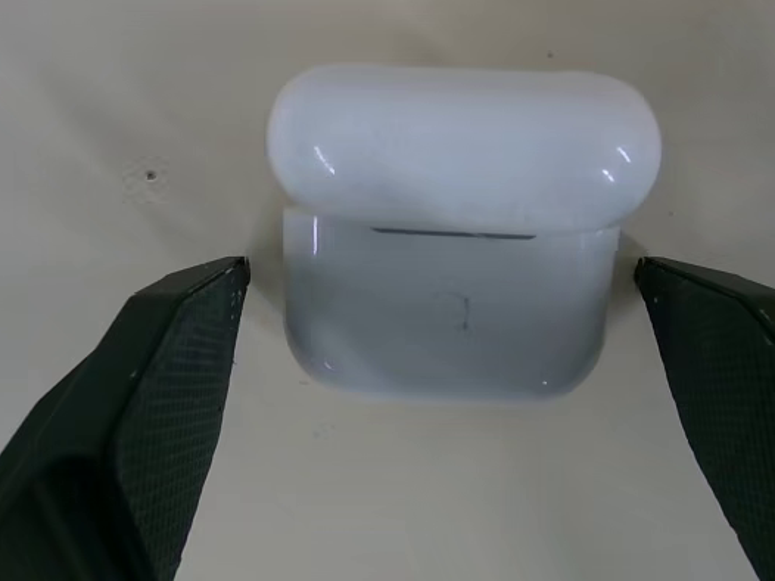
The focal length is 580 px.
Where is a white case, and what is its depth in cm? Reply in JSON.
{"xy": [457, 229], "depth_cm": 7.8}
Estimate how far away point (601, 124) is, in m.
0.074
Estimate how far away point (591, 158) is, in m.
0.072
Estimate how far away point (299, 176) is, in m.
0.076
